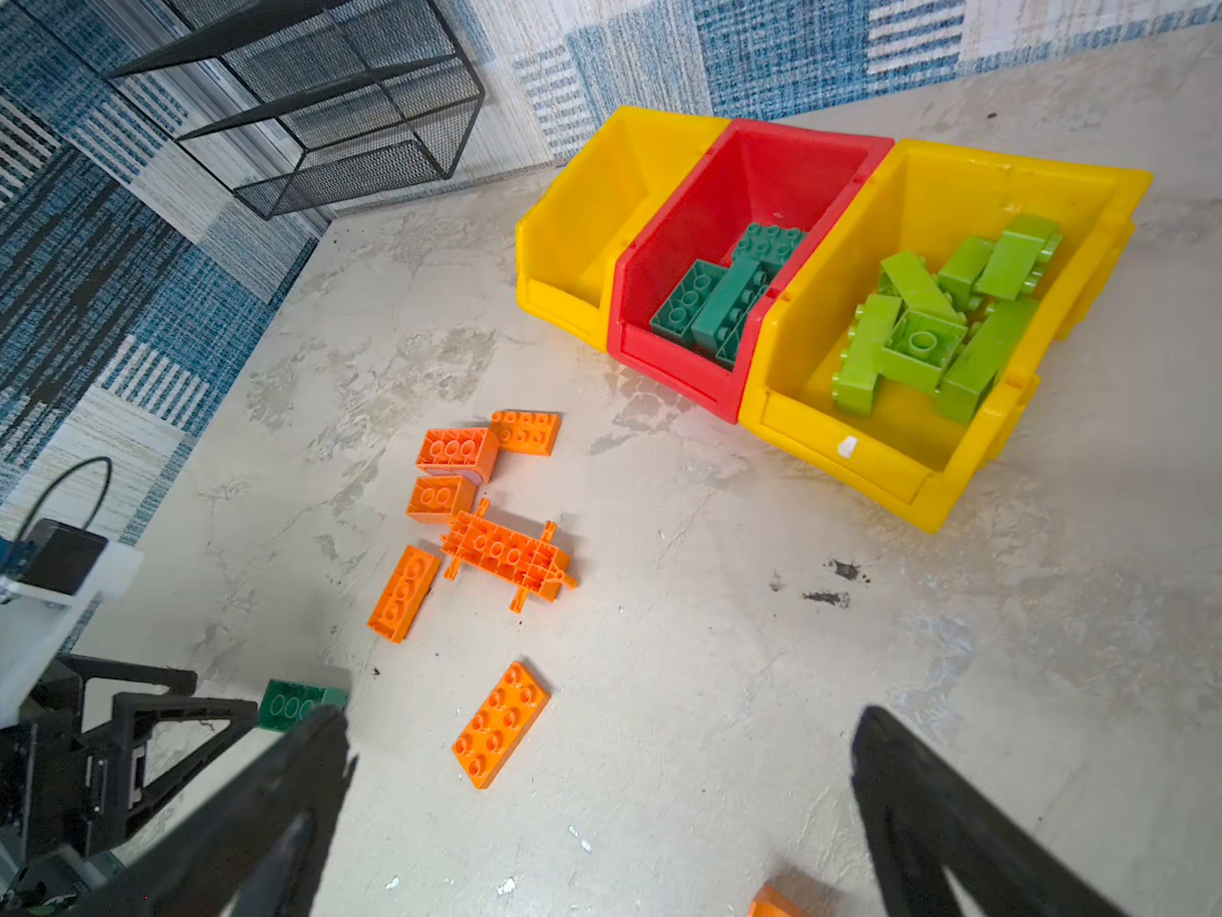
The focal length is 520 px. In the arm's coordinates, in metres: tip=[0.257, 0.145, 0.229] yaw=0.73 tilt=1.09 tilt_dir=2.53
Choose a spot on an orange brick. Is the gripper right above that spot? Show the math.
Orange brick: at (518, 698)
Where the gripper would land: (764, 787)
Error right in the image: about -0.139 m
Error up in the image: about 0.046 m
Image right, in the arm's axes = (cos(yaw), sin(yaw)) = (cos(0.73), sin(0.73)) = (0.745, 0.667)
Image up, in the arm's axes = (-sin(yaw), cos(yaw)) = (-0.667, 0.745)
Move = error right * image right + error up * image up = -0.139 * (0.745, 0.667) + 0.046 * (-0.667, 0.745) = (-0.134, -0.058) m
Target = tip + move = (0.257, 0.145) + (-0.134, -0.058) = (0.123, 0.087) m
Length of the move = sqrt((-0.134)^2 + (-0.058)^2) = 0.146 m
Lined up (within 0.02 m)? 0.146 >= 0.02, so no
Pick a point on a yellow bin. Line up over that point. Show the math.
Yellow bin: at (941, 192)
Where the gripper would land: (764, 787)
Error right in the image: about 0.161 m
Error up in the image: about 0.277 m
Image right, in the arm's axes = (cos(yaw), sin(yaw)) = (cos(0.73), sin(0.73)) = (0.745, 0.667)
Image up, in the arm's axes = (-sin(yaw), cos(yaw)) = (-0.667, 0.745)
Move = error right * image right + error up * image up = 0.161 * (0.745, 0.667) + 0.277 * (-0.667, 0.745) = (-0.065, 0.314) m
Target = tip + move = (0.257, 0.145) + (-0.065, 0.314) = (0.192, 0.459) m
Length of the move = sqrt((-0.065)^2 + 0.314^2) = 0.321 m
Lined up before the move (within 0.02 m)? 0.321 >= 0.02, so no
